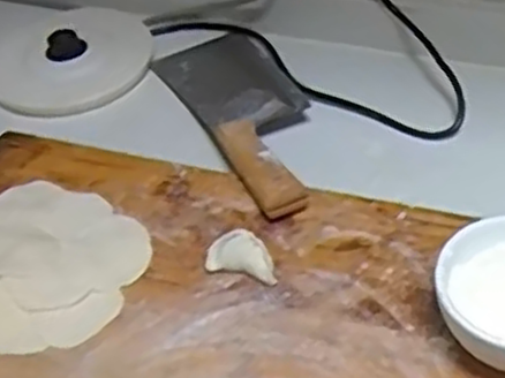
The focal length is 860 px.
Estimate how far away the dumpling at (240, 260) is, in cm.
55.9
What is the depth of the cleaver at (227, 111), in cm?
68.7
